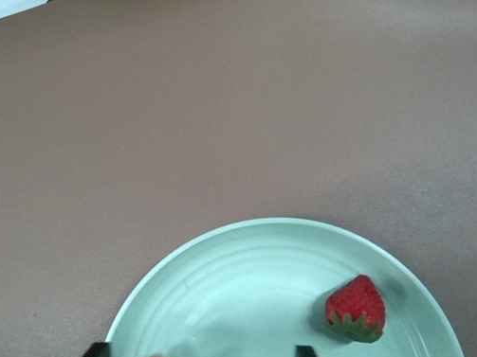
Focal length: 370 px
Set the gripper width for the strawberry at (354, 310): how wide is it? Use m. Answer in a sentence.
The width across the strawberry at (354, 310) works out to 0.030 m.
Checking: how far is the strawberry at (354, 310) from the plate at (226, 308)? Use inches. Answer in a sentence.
A straight line from the strawberry at (354, 310) to the plate at (226, 308) would be 2.8 in long.
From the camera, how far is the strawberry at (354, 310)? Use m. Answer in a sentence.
Measured from the camera, the strawberry at (354, 310) is 0.193 m away.
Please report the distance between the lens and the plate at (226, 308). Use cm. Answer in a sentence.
The z-distance from the camera to the plate at (226, 308) is 21.8 cm.
